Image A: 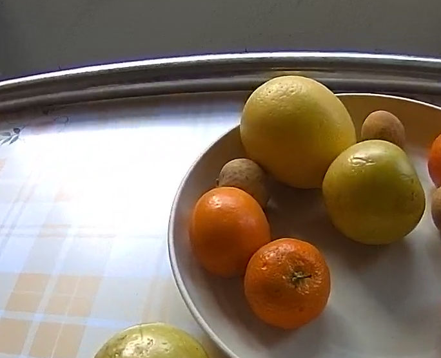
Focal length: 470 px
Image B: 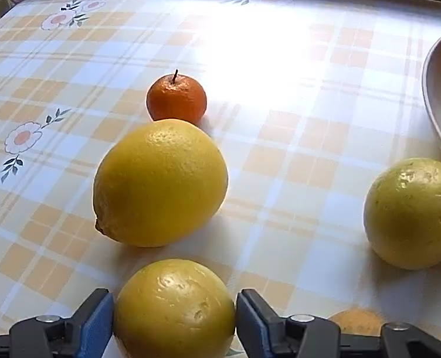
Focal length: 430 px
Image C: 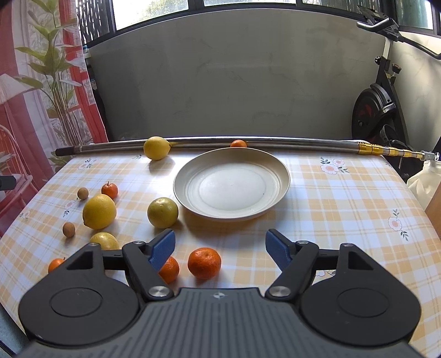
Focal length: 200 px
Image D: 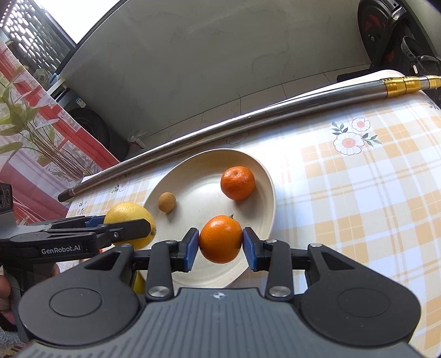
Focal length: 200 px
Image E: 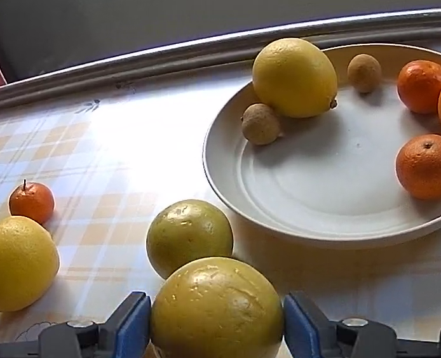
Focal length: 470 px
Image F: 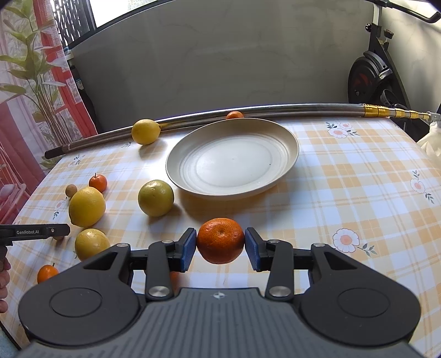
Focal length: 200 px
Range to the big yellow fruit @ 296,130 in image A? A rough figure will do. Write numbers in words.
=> twenty-three centimetres
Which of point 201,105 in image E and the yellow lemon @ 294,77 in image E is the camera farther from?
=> point 201,105 in image E
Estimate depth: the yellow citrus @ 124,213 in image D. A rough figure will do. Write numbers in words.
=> twenty centimetres
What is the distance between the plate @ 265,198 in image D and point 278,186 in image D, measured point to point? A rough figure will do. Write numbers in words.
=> three centimetres
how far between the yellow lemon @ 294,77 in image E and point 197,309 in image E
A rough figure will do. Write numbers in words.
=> twenty-two centimetres
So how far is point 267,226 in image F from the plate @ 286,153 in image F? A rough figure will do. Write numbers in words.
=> twelve centimetres
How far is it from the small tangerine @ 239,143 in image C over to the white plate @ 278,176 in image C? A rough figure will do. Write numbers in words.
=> twelve centimetres
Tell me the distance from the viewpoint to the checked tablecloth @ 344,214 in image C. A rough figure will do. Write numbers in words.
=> twenty-eight centimetres
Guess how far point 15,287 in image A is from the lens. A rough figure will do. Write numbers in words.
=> twenty-three centimetres
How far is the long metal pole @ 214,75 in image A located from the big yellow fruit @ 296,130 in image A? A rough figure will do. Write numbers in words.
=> thirteen centimetres
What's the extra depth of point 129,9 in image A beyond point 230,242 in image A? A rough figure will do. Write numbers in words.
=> one hundred thirteen centimetres
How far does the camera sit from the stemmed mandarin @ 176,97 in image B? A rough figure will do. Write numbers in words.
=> twenty-four centimetres
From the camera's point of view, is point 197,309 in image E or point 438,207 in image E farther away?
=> point 438,207 in image E
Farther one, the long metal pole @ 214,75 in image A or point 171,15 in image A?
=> point 171,15 in image A
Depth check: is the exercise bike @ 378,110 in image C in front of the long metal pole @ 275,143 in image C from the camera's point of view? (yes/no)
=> no
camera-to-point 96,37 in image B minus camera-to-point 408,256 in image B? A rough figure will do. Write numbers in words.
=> nineteen centimetres
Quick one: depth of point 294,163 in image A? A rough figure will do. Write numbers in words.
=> twenty-three centimetres
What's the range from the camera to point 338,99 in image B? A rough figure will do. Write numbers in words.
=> twenty-six centimetres
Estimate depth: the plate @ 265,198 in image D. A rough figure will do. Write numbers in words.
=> twenty-two centimetres
